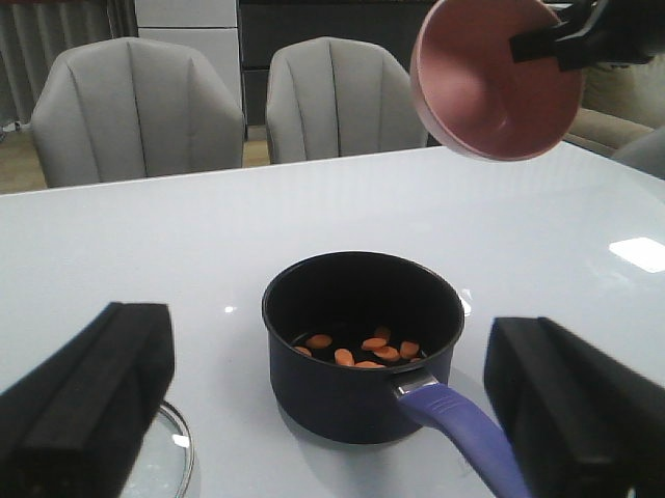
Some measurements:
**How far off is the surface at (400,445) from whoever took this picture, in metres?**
0.406 metres

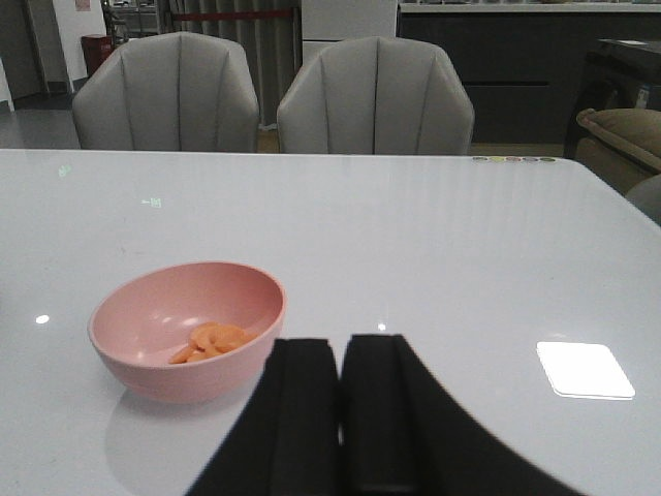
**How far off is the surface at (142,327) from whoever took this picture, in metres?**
0.412 metres

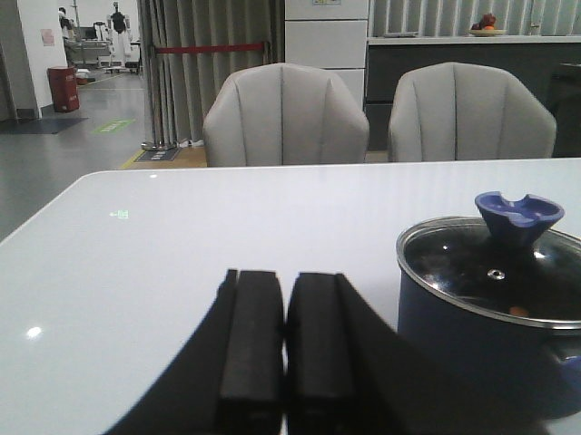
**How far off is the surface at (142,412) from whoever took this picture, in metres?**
0.065 metres

